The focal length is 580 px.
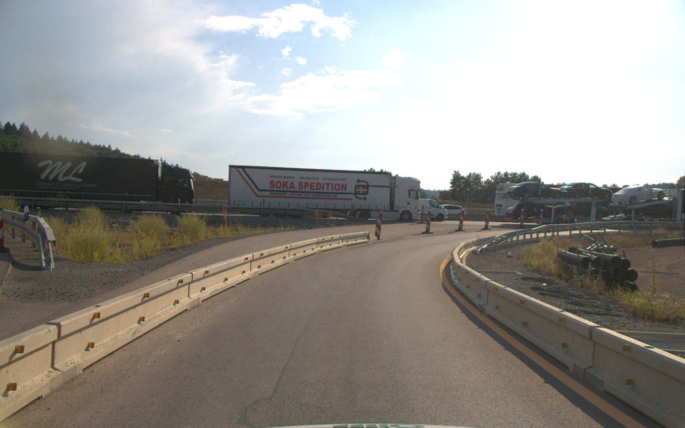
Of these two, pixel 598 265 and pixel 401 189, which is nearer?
pixel 598 265

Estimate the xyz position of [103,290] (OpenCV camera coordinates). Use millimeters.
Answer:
(-4414, 1384, 10412)

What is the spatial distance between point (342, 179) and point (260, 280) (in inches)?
1443

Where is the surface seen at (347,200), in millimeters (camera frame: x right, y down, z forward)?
(-45, -764, 48968)

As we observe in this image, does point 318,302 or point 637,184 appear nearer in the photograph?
point 318,302

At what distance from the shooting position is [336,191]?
48.7 meters

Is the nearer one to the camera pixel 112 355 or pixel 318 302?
pixel 112 355

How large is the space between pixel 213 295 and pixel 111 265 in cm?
640

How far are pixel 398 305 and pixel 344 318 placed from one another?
181 cm

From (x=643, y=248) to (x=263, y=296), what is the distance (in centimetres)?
3563

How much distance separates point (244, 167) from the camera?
46.9 metres

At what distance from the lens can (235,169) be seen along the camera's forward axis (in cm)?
4680

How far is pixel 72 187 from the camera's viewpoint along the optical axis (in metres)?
43.9

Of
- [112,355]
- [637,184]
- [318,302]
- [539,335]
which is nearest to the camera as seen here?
[112,355]

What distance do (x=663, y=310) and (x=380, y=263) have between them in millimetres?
9409

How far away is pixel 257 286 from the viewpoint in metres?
11.5

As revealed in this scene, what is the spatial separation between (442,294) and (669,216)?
5372 centimetres

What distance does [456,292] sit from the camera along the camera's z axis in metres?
11.9

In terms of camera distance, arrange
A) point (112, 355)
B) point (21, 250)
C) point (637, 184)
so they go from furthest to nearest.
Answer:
point (637, 184) > point (21, 250) > point (112, 355)

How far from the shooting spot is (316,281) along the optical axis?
12.7 metres

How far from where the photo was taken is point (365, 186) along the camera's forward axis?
49237 mm

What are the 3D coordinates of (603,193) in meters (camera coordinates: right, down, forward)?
(24.39, -1.59, 55.06)

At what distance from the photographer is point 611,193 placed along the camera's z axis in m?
56.8
